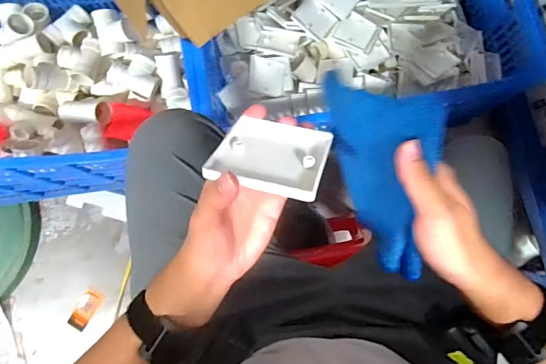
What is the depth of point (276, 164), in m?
0.320
